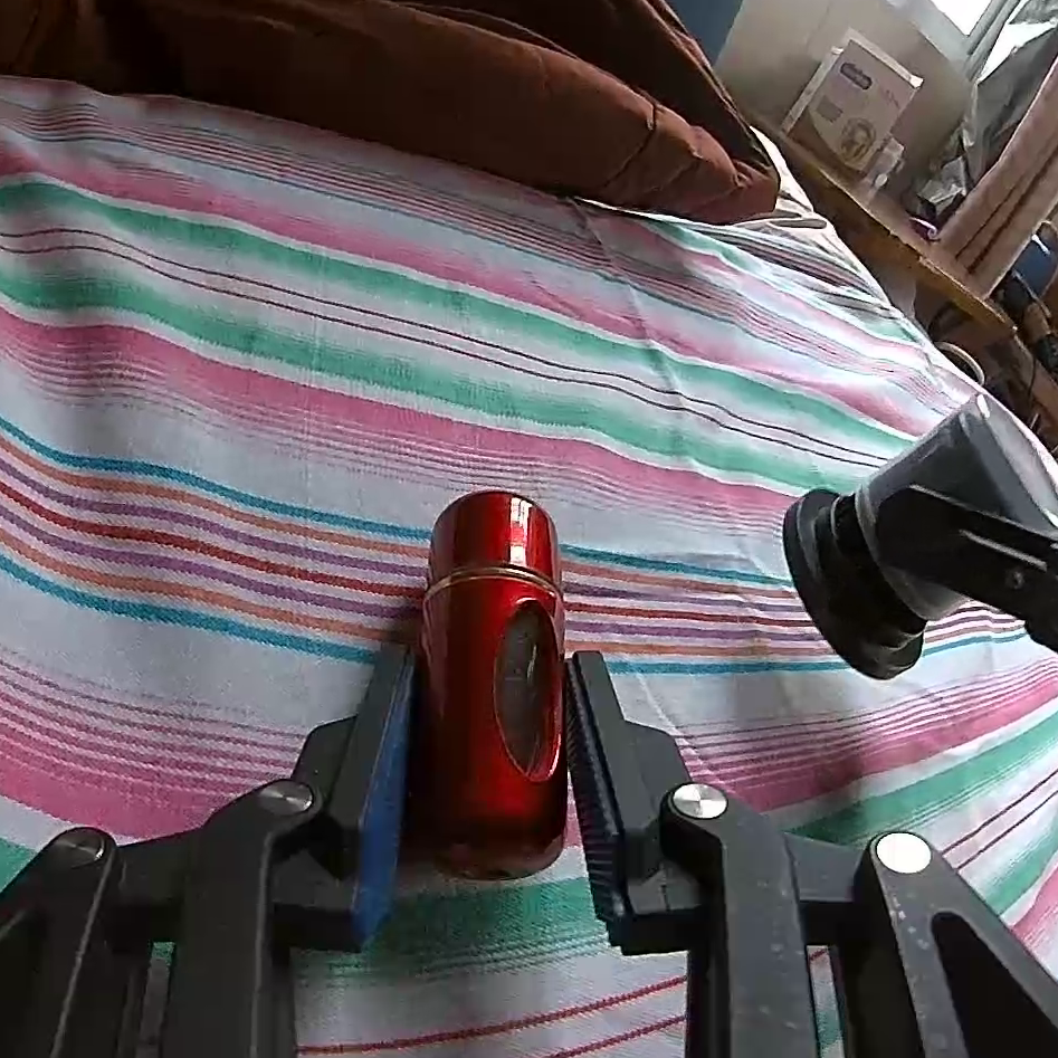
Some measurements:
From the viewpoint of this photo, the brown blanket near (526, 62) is 27.7 cm away.
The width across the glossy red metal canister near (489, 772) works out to 2.3 cm.
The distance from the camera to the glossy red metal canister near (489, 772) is 9.7 cm.
